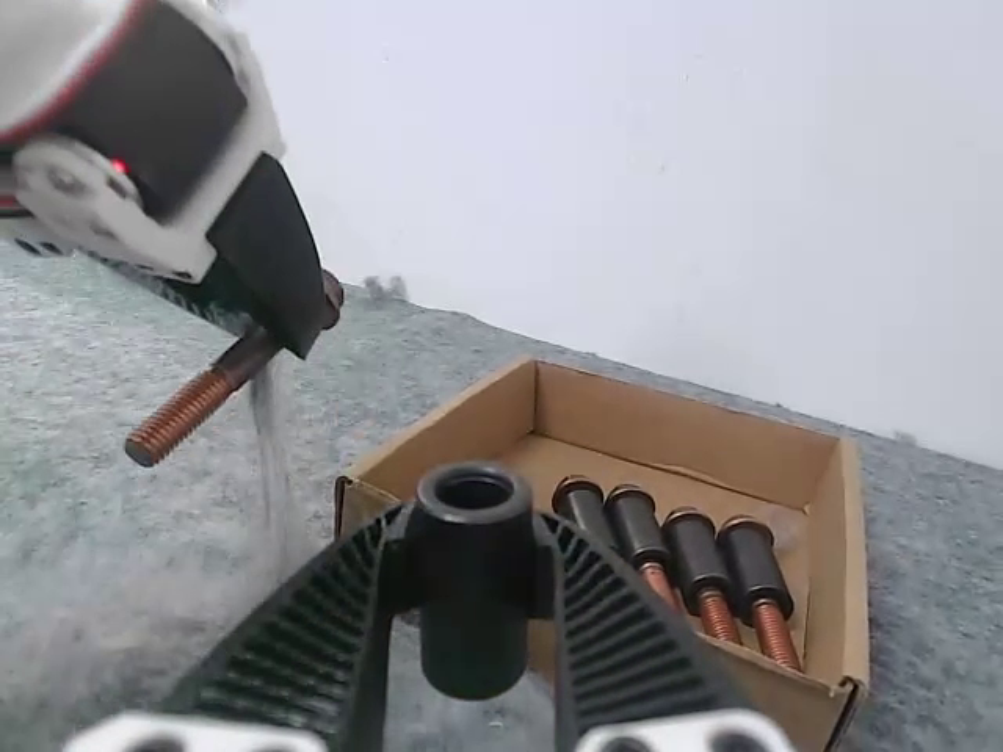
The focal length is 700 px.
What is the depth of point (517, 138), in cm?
48.5
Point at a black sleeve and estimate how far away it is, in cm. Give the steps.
Location: (470, 583)
Edge pixels: (470, 462), (470, 699)
Apparent span = 699 − 462 = 237 px
Physical span ≈ 3.9 cm
Distance from the camera = focal length × physical span / apparent span = 700 × 3.9 / 237 = 11.5 cm
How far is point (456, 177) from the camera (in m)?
0.517
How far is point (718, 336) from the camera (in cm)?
46.0
